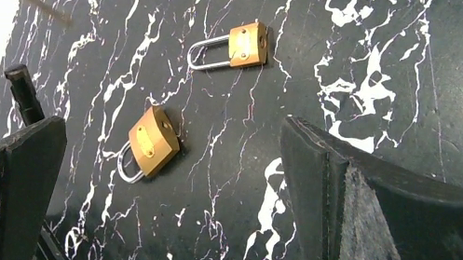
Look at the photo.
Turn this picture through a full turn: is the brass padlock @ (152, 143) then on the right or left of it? left
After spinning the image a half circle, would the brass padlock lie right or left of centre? right
